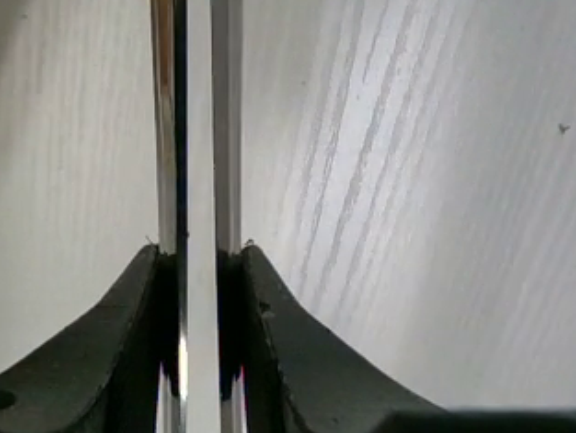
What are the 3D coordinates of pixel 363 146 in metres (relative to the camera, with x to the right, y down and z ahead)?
(0.023, -0.022, 0.229)

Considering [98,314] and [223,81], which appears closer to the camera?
[98,314]

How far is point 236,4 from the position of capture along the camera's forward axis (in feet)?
0.688

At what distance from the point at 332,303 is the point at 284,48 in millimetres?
89

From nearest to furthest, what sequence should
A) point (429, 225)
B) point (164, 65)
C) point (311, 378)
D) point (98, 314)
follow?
point (311, 378), point (98, 314), point (164, 65), point (429, 225)

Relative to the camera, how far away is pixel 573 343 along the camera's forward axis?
0.260m

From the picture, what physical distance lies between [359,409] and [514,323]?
0.639 feet

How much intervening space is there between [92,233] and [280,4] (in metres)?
0.099

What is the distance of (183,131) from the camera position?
226 mm

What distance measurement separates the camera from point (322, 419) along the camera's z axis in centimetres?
7.1

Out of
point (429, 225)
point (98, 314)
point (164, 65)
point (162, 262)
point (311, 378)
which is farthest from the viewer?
point (429, 225)

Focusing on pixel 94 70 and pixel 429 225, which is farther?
pixel 429 225

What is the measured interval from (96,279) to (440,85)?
0.132 m

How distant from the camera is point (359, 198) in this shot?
9.32 inches

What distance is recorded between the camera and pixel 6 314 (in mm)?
255

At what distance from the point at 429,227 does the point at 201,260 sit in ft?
0.249

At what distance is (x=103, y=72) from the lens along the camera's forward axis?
8.60 inches

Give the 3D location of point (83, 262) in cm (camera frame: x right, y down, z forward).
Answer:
(-7.1, 1.6, 24.7)

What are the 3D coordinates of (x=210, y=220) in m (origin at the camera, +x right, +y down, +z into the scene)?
(-0.026, 0.001, 0.238)

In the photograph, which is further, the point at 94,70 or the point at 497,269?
the point at 497,269

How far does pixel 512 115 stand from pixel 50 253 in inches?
6.22

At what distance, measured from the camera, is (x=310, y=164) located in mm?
232

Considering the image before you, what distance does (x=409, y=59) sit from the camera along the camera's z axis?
0.714 feet
